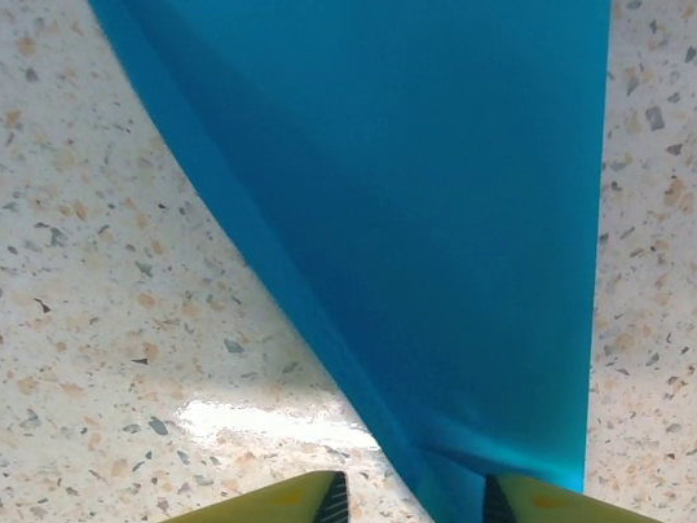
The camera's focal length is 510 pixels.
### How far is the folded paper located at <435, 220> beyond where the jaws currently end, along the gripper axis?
1.3 in

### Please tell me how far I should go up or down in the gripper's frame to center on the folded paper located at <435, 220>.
1.7 in up

